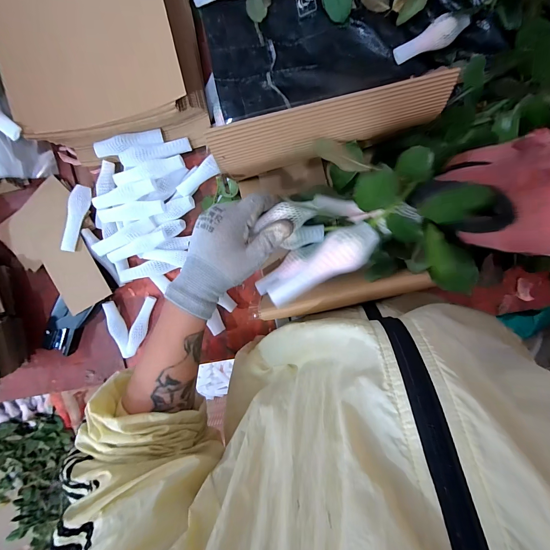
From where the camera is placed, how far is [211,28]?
0.395 metres

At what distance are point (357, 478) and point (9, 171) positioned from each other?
1.893 ft

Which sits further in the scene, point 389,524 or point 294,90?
point 294,90

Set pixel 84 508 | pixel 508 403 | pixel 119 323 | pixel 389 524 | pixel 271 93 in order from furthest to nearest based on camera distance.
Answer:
pixel 119 323, pixel 271 93, pixel 84 508, pixel 508 403, pixel 389 524

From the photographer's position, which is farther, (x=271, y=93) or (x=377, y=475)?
(x=271, y=93)

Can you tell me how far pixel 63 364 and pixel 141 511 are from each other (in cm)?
39.0

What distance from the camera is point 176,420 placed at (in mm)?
286

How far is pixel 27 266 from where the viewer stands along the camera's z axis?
47.1 centimetres

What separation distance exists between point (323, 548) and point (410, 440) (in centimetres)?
6.9

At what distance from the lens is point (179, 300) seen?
0.947 ft

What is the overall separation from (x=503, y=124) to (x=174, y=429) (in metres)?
0.435

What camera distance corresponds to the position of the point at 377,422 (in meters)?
0.167

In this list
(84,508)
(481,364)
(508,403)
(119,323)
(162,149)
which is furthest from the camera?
(119,323)

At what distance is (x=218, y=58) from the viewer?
0.384 m

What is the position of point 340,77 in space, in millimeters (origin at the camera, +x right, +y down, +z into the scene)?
(89, -270, 396)

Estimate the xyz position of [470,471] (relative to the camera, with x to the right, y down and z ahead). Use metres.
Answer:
(0.094, 0.094, 0.139)

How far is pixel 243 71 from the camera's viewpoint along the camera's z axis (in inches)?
15.23

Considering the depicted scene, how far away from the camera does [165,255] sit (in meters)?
0.455

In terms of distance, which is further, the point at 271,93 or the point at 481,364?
the point at 271,93

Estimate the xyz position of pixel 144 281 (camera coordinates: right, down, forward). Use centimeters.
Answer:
(-21.5, 1.1, 47.8)

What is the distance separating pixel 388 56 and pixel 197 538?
56.3cm

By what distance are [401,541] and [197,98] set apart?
19.13 inches

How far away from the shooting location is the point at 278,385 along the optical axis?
0.934ft
